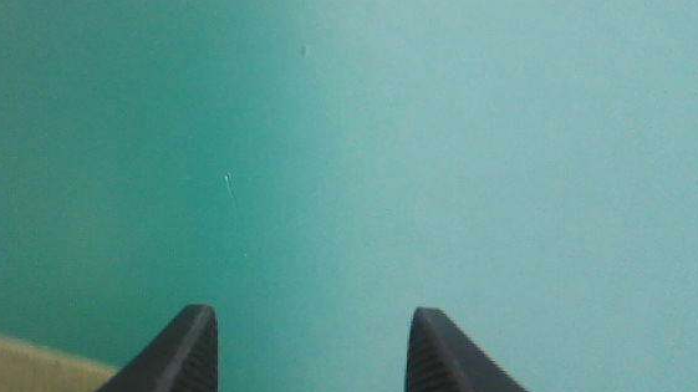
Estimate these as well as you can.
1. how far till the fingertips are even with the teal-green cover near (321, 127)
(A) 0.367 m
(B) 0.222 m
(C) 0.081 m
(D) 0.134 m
(B)
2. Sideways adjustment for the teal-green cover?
0.007 m right.
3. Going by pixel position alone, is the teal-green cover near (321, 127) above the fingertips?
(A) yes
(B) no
(A)
